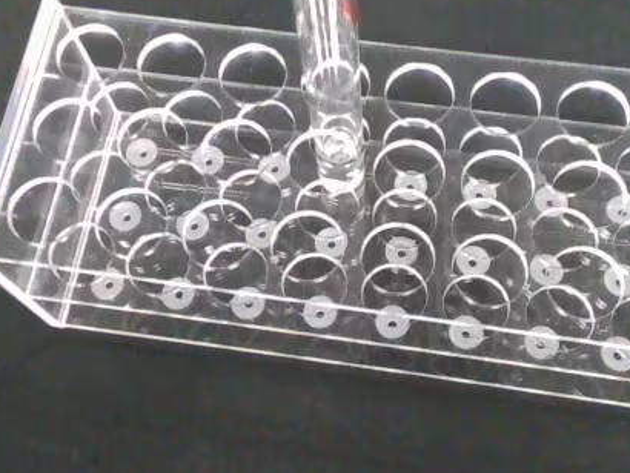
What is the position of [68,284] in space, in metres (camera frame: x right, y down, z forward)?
(-0.078, 0.015, 0.300)

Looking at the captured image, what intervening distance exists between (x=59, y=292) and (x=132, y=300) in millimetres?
27

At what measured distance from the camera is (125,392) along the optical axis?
0.309 metres

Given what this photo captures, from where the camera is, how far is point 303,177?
1.029ft

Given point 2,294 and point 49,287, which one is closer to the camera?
point 49,287

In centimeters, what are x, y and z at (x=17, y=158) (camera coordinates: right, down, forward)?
(-8.2, -2.2, 26.2)

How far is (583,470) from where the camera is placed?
29.2 cm

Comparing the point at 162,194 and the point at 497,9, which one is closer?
the point at 162,194

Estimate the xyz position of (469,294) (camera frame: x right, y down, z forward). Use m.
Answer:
(0.050, 0.019, 0.307)

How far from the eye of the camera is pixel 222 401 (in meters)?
0.306

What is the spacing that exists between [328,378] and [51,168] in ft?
0.358

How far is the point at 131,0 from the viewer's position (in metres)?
0.363

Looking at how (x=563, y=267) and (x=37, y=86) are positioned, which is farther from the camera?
(x=563, y=267)

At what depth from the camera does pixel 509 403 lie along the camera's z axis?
0.985ft

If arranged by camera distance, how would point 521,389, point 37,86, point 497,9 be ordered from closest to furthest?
point 37,86
point 521,389
point 497,9

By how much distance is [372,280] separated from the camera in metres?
0.308

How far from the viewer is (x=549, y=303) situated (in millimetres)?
305

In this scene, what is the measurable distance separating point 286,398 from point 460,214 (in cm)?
8.3

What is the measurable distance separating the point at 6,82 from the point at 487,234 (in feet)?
0.615

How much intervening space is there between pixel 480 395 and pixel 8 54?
0.705ft

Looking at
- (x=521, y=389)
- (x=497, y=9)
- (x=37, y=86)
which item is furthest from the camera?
(x=497, y=9)

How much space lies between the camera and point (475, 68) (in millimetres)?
262
